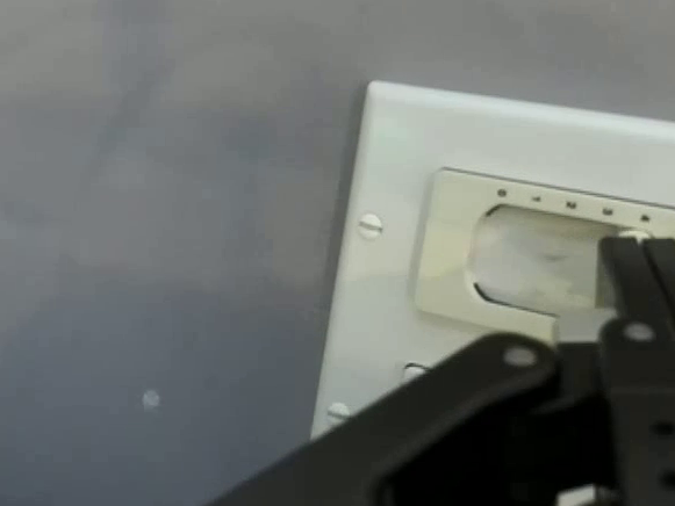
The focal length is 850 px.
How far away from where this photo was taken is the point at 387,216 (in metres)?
0.205

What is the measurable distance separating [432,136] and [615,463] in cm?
12.1

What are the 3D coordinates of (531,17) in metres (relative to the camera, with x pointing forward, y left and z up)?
(0.190, -0.045, 0.054)

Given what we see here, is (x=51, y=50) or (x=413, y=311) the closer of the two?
(x=413, y=311)

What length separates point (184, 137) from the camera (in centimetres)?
24.0

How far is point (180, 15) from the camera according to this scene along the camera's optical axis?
0.237 m

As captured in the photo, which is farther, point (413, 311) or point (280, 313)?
point (280, 313)

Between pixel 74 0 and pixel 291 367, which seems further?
pixel 74 0

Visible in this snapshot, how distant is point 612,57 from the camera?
0.181m

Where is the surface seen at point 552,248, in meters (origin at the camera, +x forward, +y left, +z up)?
(0.184, -0.047, 0.001)

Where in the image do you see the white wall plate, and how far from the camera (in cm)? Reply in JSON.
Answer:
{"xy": [619, 138], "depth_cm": 17.7}

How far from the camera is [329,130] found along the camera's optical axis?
0.218 meters

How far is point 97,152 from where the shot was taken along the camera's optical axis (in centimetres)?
25.4

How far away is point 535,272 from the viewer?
7.35 inches

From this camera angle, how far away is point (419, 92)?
20.1 cm

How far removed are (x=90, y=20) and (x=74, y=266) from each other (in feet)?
0.229

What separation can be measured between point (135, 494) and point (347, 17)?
146mm

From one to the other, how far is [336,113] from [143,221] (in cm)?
6.6
